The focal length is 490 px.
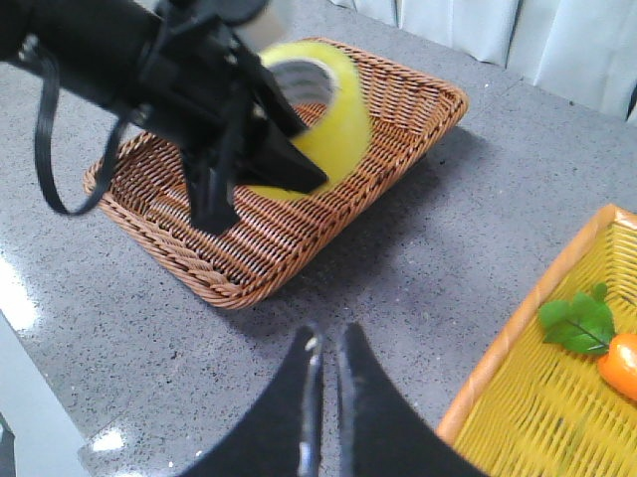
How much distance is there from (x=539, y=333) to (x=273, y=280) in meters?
0.197

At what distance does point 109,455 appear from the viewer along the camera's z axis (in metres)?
0.362

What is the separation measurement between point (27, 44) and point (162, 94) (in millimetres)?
57

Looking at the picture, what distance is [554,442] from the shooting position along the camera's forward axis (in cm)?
33.6

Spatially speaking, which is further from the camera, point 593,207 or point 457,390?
point 593,207

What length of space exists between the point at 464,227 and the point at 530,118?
7.54 inches

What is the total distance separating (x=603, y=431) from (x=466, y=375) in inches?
3.79

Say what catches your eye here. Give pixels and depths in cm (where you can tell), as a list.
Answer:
- brown wicker basket (279, 230): 47.4 cm
- yellow tape (318, 113)

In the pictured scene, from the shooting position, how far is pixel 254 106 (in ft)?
0.904

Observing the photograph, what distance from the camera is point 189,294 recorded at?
448mm

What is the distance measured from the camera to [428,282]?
0.439 meters

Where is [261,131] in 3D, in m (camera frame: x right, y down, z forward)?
(-0.034, -0.054, 0.272)

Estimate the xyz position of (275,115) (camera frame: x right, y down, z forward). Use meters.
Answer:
(-0.028, -0.067, 0.292)

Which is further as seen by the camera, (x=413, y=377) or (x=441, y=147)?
(x=441, y=147)

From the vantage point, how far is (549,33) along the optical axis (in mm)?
576

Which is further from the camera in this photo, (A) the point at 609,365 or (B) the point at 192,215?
(A) the point at 609,365

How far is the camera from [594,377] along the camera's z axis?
36.4 centimetres

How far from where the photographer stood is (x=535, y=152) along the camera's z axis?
0.540m
